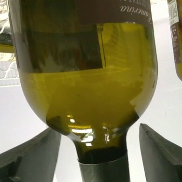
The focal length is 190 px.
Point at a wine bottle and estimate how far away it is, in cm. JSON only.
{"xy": [87, 77], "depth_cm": 8.5}
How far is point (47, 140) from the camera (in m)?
0.105
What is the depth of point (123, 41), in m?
0.090
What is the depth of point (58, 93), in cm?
8.8
